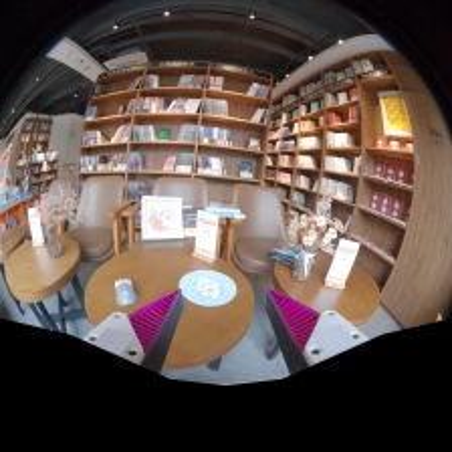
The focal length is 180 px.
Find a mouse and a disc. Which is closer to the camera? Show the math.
Mouse: pixel (126, 293), depth ≈ 43.5 cm
Disc: pixel (208, 287), depth ≈ 59.1 cm
Depths: 43.5 < 59.1
Closer: mouse
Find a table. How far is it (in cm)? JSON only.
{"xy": [204, 329], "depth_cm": 41.1}
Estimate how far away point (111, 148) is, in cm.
190.4
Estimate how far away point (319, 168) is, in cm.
255.6
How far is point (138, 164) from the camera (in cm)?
193.8
